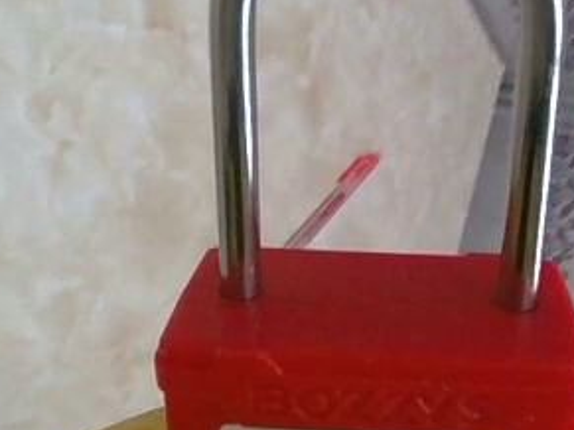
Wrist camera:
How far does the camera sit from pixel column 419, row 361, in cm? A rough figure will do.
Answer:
7 cm
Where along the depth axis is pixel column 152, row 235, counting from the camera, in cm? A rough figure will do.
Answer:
42 cm
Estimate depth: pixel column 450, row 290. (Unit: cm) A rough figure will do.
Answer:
8 cm
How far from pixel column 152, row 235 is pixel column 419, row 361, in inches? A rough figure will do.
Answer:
14 in
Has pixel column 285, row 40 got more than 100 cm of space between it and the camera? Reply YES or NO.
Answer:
NO
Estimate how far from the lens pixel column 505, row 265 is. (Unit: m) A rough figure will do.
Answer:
0.07 m
